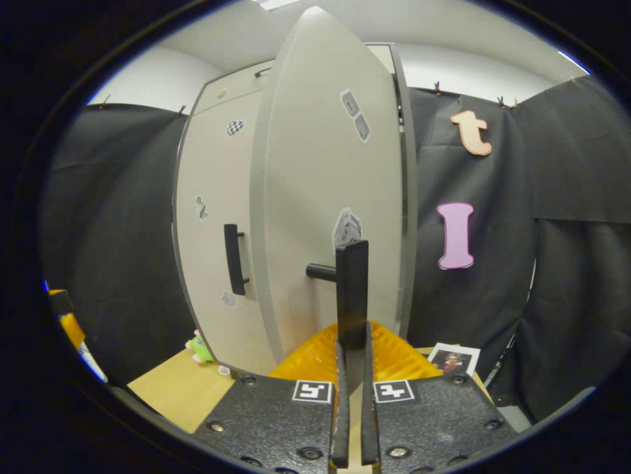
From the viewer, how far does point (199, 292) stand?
1.474 ft

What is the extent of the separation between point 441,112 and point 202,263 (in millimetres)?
1133

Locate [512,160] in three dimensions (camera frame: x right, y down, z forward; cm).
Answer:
(88.8, -42.8, 59.4)

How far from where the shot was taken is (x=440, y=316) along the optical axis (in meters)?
0.792

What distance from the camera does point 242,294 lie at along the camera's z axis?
0.367m

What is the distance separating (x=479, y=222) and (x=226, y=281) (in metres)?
0.942

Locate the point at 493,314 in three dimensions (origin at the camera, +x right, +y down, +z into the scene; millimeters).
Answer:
(865, 442, 699)

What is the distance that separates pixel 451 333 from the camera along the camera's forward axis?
78.1 centimetres

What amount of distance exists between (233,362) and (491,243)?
1105mm

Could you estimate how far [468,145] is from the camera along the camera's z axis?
66.9cm

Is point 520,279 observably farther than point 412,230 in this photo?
Yes

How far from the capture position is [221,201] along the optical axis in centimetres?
39.1

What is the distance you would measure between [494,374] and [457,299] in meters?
0.960

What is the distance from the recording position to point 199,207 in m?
0.409

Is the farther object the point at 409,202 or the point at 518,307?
the point at 518,307

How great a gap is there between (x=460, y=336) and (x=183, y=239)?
48.24 inches

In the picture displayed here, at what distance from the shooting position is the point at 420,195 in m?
0.773

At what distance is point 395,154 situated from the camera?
265 millimetres

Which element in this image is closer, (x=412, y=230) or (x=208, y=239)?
(x=412, y=230)

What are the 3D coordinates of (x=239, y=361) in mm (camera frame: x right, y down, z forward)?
(-235, 392, 475)

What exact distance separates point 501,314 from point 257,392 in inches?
46.91

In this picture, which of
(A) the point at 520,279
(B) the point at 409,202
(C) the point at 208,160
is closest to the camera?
(B) the point at 409,202

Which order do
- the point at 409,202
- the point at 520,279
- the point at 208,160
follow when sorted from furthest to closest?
1. the point at 520,279
2. the point at 208,160
3. the point at 409,202
